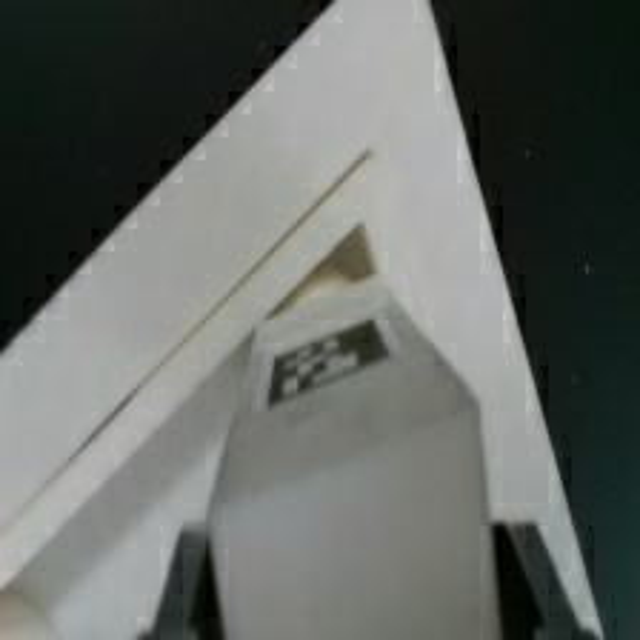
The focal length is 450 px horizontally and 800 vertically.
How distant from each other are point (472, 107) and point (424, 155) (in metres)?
0.037

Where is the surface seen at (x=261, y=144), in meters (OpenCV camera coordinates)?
(-0.015, -0.023, 0.106)

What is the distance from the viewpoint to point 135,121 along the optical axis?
0.131m

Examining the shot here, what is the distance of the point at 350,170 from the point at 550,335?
3.13 inches

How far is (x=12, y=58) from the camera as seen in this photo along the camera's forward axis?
0.127 metres

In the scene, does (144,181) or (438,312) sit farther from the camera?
(144,181)

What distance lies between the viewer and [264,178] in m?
0.107

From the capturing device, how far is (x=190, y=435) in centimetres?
14.1

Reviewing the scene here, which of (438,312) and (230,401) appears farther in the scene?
(230,401)

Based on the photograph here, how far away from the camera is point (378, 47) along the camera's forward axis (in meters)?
0.105

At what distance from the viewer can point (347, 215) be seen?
110 mm

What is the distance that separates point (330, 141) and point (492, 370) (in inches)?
2.07

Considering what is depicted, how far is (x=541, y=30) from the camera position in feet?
0.441

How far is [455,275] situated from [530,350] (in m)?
0.049

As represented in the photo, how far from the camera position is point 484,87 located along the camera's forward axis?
13.6 centimetres

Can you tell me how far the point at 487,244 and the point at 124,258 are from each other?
0.288 feet

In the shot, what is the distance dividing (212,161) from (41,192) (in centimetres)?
6.2

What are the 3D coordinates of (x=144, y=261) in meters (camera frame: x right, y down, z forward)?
(-0.043, -0.007, 0.108)

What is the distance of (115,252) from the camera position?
0.107 meters

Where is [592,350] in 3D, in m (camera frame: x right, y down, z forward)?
(0.087, 0.006, 0.147)
